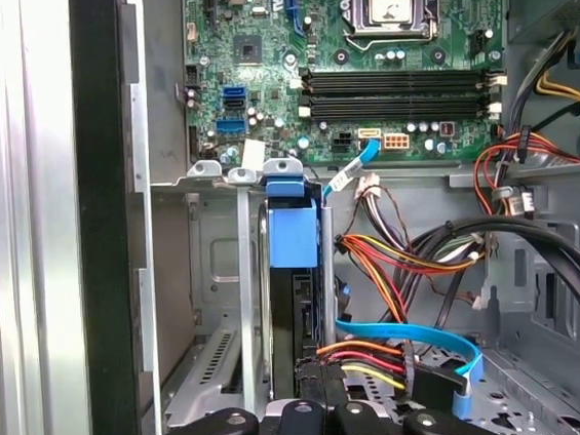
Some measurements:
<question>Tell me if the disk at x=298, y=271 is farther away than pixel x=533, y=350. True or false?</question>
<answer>False.</answer>
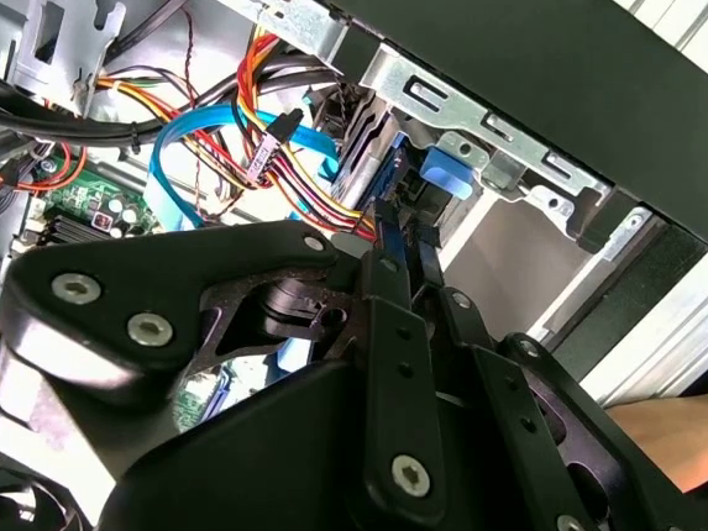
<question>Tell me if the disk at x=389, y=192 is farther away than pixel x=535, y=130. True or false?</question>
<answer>True.</answer>
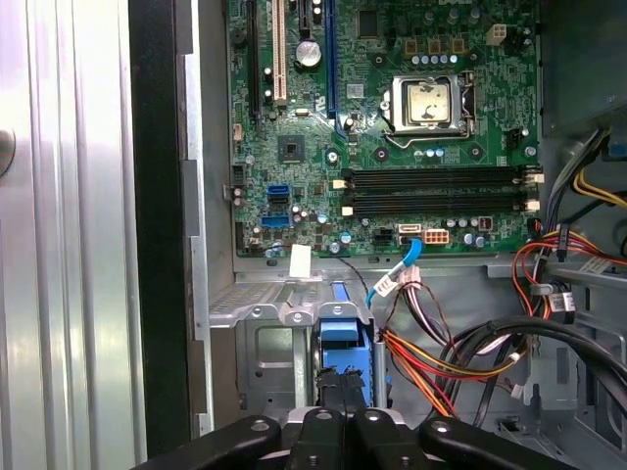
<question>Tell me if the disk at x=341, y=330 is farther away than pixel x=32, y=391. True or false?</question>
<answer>False.</answer>
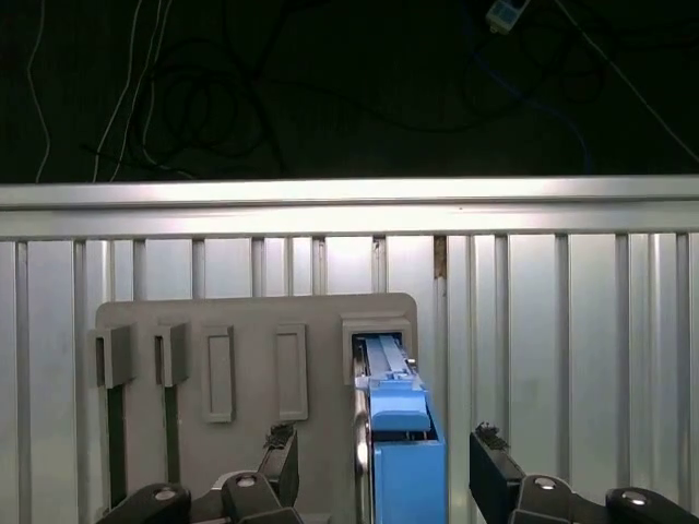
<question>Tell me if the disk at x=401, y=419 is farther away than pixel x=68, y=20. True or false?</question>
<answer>False.</answer>
